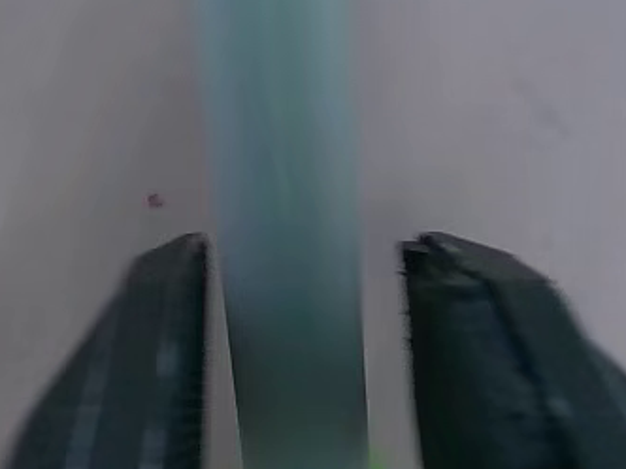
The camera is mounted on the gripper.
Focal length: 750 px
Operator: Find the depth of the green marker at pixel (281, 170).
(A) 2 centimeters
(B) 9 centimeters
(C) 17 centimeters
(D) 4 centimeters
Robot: B
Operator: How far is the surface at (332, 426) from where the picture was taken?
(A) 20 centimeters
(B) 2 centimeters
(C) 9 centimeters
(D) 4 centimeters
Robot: C
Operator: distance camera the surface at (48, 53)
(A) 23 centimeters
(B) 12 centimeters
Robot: B
